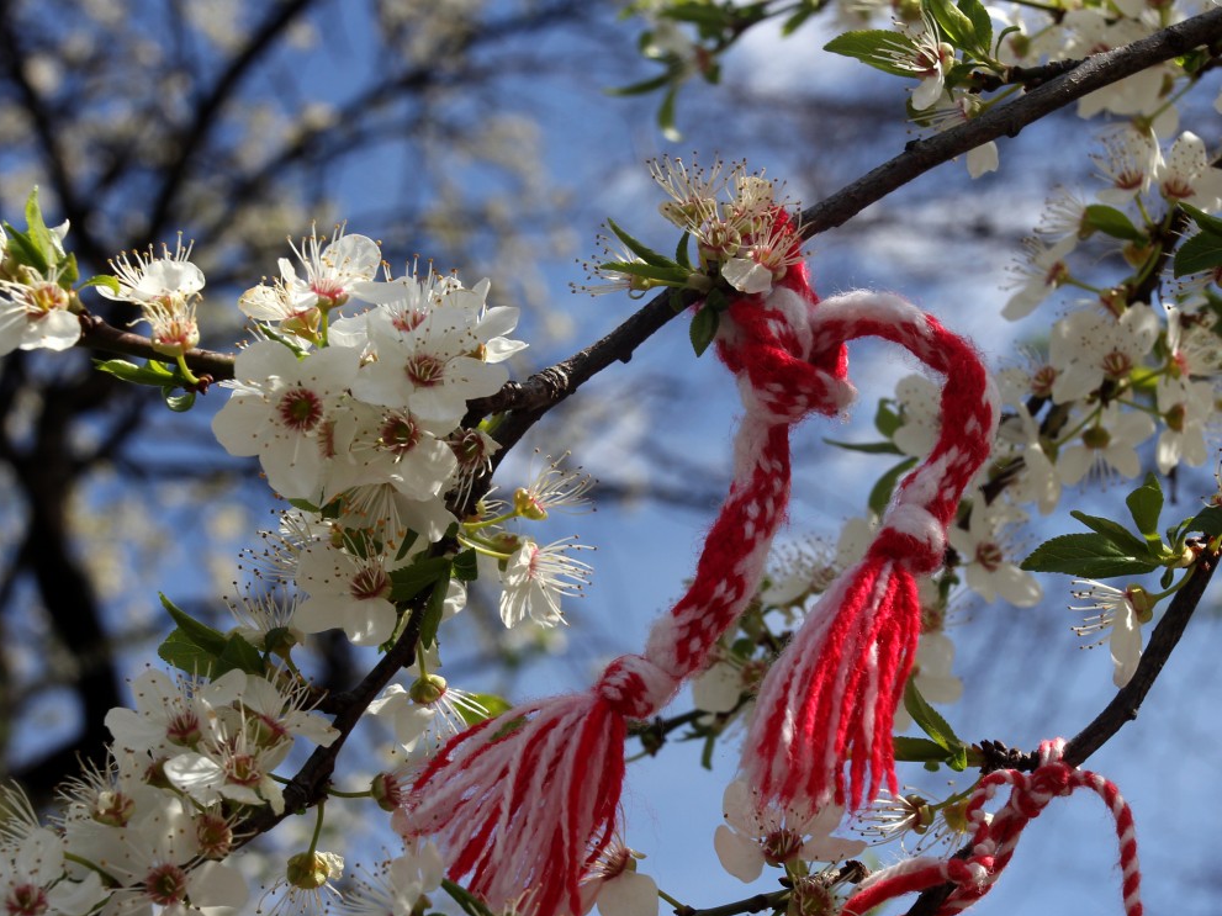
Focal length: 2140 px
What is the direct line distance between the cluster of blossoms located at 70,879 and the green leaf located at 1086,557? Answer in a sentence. As the crow flies, the cluster of blossoms located at 70,879 to the green leaf located at 1086,557 is 6.9 inches.
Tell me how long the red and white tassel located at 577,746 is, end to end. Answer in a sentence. A ruler laid along the red and white tassel located at 577,746 would read about 4.3 inches.
